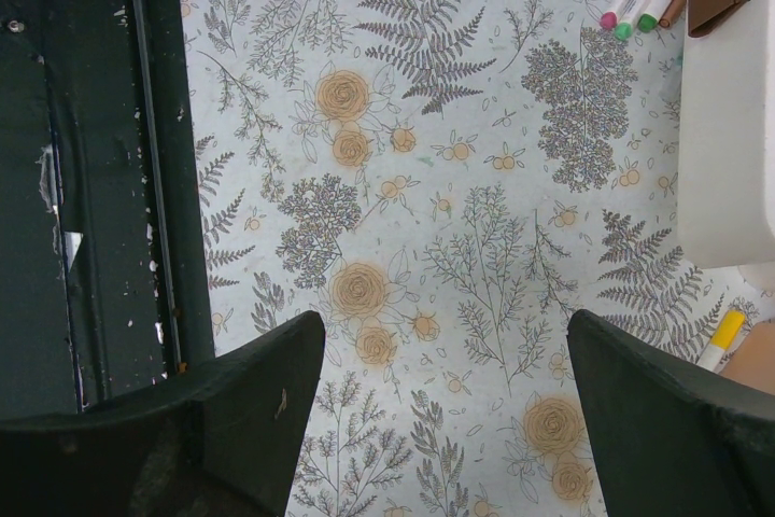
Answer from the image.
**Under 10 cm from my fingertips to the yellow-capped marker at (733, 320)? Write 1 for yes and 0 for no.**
0

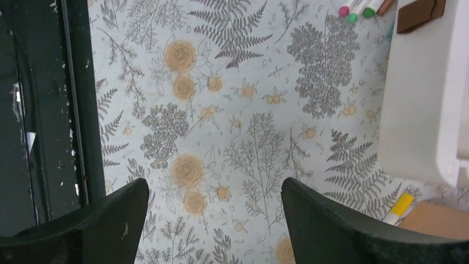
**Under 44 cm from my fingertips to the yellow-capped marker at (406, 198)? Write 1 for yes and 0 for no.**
1

